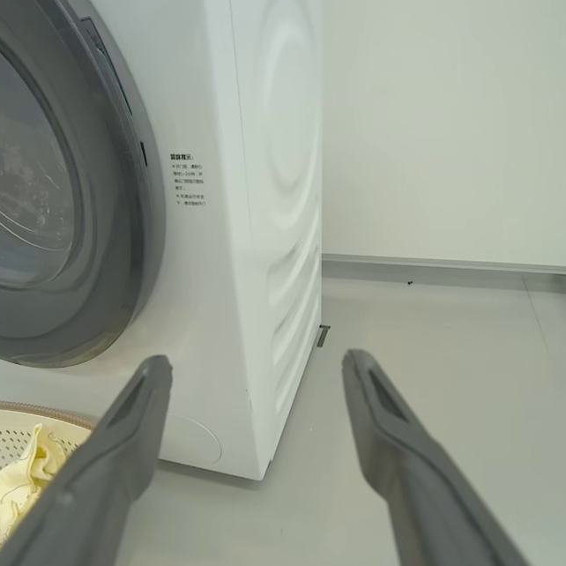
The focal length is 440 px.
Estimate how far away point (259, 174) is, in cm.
46.2
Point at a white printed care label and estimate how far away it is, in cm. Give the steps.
Location: (187, 170)
Edges: (187, 154), (188, 206)
Span in the image = √((188 - 187)² + (206 - 154)²) = 52 px
True span ≈ 4.6 cm
Distance = focal length · true span / span in the image = 440 · 4.6 / 52 = 38.9 cm
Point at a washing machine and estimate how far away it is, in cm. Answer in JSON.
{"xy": [62, 139], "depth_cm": 39.9}
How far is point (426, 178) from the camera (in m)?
0.956
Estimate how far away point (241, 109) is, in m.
0.398
